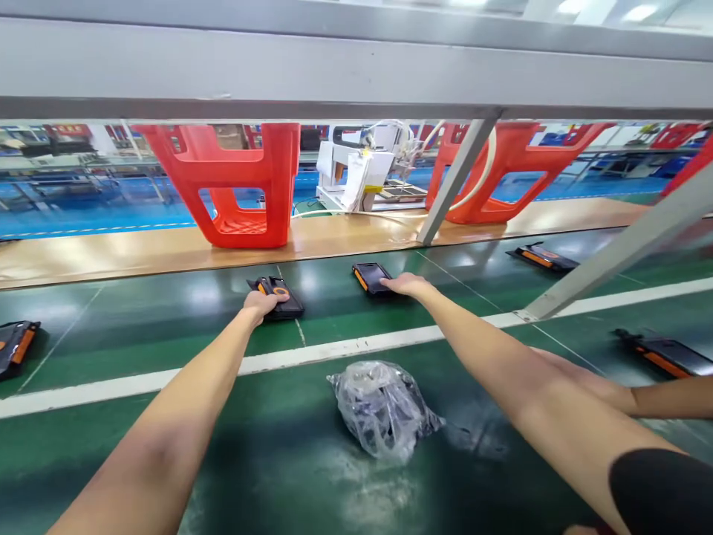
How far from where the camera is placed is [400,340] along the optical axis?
540 millimetres

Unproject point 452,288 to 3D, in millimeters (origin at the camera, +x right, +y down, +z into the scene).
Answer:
(279, 88, 804)

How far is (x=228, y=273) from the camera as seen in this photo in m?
0.799

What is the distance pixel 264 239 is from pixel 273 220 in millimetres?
96

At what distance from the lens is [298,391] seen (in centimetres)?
39.4

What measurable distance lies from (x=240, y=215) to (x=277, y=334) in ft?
2.756

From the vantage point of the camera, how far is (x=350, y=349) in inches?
19.22

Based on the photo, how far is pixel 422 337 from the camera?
22.12 inches

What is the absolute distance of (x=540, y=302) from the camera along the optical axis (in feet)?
2.202

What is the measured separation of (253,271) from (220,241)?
18.1cm

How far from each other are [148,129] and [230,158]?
412 mm

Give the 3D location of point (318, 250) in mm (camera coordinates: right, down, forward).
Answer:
(-187, -109, 1120)

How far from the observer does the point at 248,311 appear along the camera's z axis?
0.395 m

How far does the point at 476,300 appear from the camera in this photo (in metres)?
0.762

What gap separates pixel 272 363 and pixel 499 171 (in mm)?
1161

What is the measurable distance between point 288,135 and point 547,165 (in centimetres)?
96.9

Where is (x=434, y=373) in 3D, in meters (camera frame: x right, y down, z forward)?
(0.143, 0.274, 0.501)

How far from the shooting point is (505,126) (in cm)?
88.3
